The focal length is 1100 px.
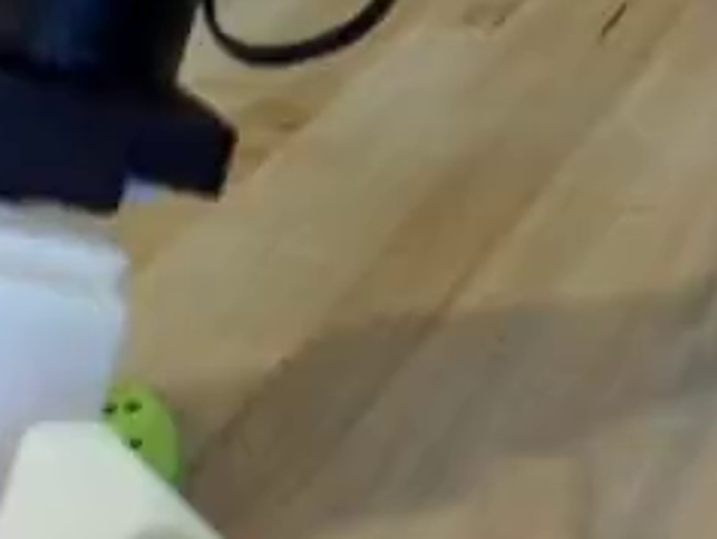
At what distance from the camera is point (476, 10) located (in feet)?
2.197

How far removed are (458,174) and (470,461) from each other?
0.183m

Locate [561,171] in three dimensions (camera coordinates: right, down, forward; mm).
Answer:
(95, -46, 526)

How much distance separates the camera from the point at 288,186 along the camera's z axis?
1.751 ft

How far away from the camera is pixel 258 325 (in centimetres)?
45.3

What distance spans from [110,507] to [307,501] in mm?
262

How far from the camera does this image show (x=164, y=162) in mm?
201

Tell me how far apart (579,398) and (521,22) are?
308 mm

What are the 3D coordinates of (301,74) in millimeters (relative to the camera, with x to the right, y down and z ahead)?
(-33, -110, 623)

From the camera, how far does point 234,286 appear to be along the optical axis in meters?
0.476

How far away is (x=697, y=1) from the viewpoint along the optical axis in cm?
65.1

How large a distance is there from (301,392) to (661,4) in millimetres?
364

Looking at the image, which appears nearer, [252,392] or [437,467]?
[437,467]

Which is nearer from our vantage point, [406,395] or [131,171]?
[131,171]

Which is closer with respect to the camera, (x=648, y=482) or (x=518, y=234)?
(x=648, y=482)

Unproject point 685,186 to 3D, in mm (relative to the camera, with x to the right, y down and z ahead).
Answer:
(147, -37, 507)

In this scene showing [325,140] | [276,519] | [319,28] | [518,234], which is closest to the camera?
[276,519]

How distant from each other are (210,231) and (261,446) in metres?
0.140

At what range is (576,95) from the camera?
1.897ft

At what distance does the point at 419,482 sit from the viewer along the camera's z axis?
0.381m

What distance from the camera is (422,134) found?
0.561 meters

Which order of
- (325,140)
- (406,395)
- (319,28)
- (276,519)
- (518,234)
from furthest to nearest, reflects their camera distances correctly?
(319,28), (325,140), (518,234), (406,395), (276,519)

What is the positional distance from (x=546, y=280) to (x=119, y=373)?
0.588 feet
